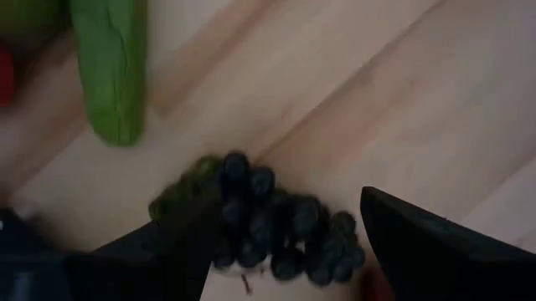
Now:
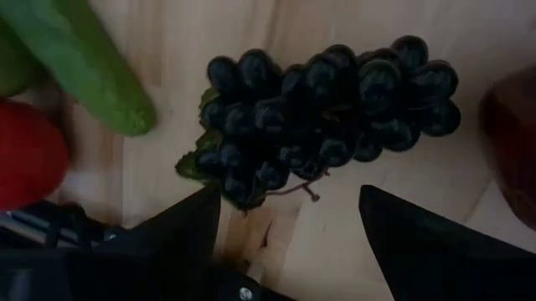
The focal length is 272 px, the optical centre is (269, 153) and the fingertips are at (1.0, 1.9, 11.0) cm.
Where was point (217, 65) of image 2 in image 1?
[237, 160]
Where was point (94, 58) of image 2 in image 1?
[128, 67]
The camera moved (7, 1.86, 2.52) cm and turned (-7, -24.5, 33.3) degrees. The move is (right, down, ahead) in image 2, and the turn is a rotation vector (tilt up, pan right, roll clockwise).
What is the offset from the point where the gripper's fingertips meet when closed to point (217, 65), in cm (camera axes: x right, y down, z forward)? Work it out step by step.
Match in image 1: (237, 160)
Lens distortion: small
Corrected for the turn = (237, 160) rotated by (7, 24.5, -33.3) degrees = (349, 110)
Parallax in x = 349 − 217 = 132 px
Pixels from centre = 349 − 269 = 80 px
Depth = (focal length × move right − pixels from centre × move ahead) / parallax = (272 × 7 − 80 × 2.52) / 132 = (1904 − 201.6) / 132 = 1702.4 / 132 = 12.9 cm
Right of the camera = (x − centre x) × depth / focal length = (217 − 269) × 12.9 / 272 = -2.5 cm
Down from the camera = (y − centre y) × depth / focal length = (65 − 153) × 12.9 / 272 = -4.2 cm
From the fingertips = (right, down, depth) − fingertips = (-2.5, -4.2, 12.9) − (1.0, 1.9, 11.0) = (-3.5, -6.1, 1.9) cm
Is that point where the fingertips would close? no
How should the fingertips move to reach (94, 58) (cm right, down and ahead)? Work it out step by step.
Match in image 1: (128, 67)
Lens distortion: small
Corrected for the turn = (128, 67) rotated by (7, 24.5, -33.3) degrees = (219, 97)
Parallax in x = 219 − 94 = 125 px
Pixels from centre = 219 − 269 = -50 px
Depth = (focal length × move right − pixels from centre × move ahead) / parallax = (272 × 7 − (-50) × 2.52) / 125 = (1904 − (-126)) / 125 = 2030 / 125 = 16.2 cm
Right of the camera ≈ -10.6 cm
Down from the camera ≈ -5.7 cm
From the fingertips = (right, down, depth) − fingertips = (-10.6, -5.7, 16.2) − (1.0, 1.9, 11.0) = (-11.6, -7.6, 5.2) cm
Is that point where the fingertips would close? no
